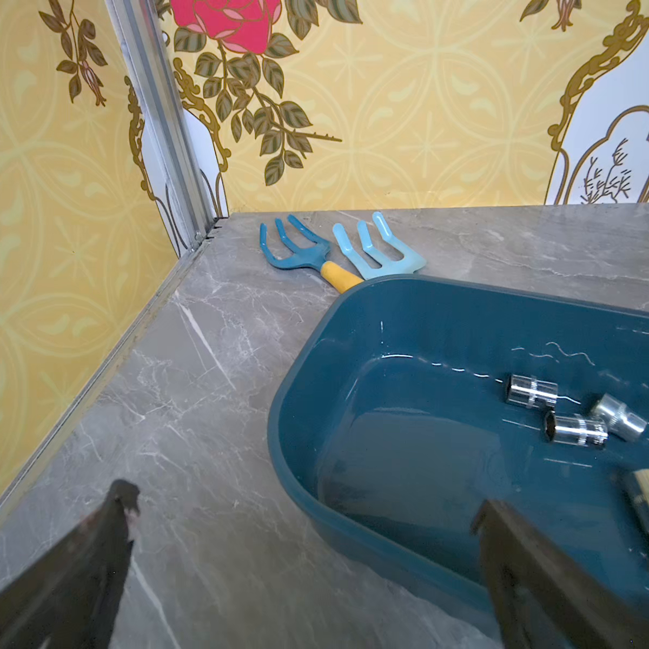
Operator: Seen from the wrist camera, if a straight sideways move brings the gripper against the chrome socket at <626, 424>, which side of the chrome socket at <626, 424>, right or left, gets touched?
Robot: left
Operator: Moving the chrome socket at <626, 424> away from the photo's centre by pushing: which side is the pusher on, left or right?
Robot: left
